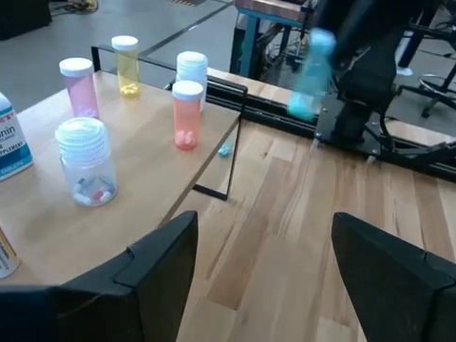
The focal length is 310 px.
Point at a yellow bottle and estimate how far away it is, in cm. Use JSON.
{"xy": [125, 65], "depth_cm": 34.2}
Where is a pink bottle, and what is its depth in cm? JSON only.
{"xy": [78, 87], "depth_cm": 28.2}
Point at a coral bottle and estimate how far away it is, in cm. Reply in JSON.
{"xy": [186, 114], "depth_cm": 27.5}
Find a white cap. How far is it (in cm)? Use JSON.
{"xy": [83, 138], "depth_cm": 20.2}
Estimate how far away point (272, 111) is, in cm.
64.8
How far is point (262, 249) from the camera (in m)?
0.40
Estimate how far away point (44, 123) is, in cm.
30.2
